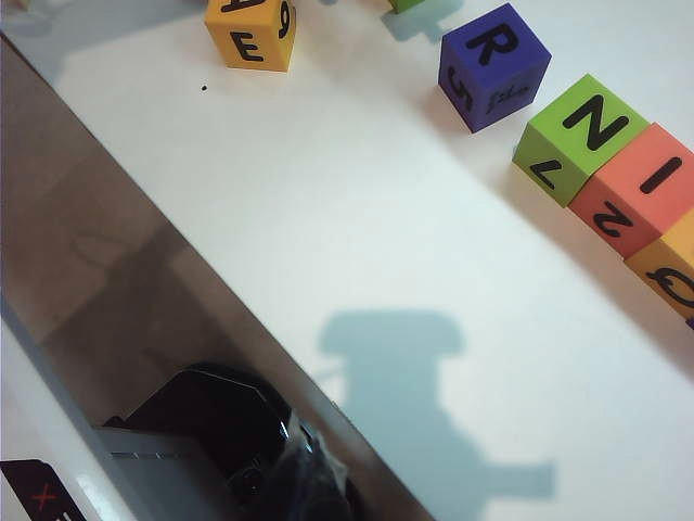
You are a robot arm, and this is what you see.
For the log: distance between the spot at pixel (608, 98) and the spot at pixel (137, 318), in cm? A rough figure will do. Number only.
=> 105
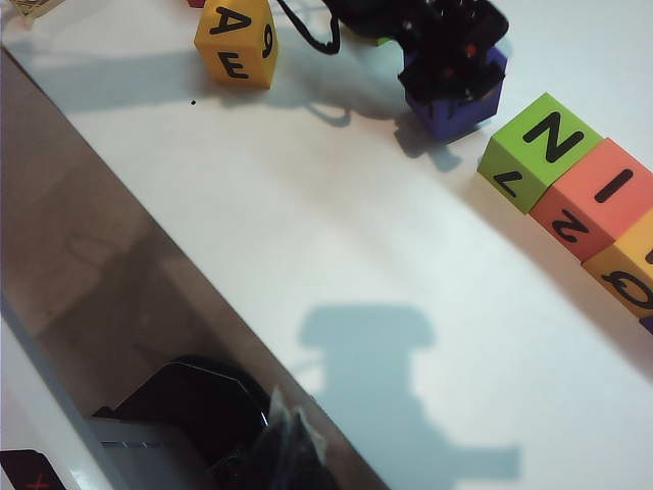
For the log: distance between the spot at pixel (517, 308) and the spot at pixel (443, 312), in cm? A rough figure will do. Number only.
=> 5
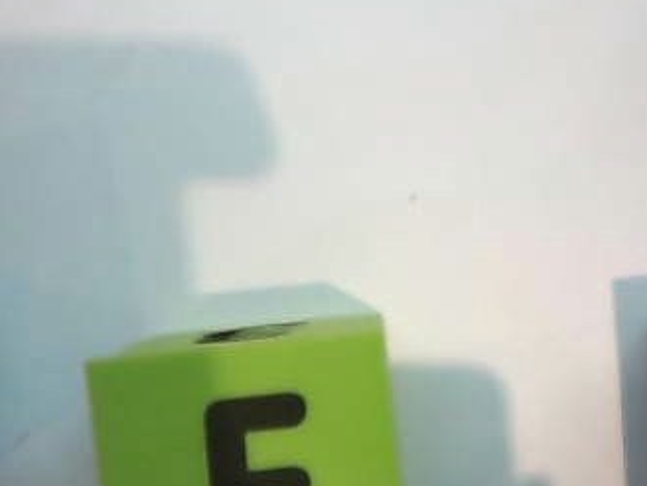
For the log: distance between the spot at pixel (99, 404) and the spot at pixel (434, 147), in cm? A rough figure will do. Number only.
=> 9
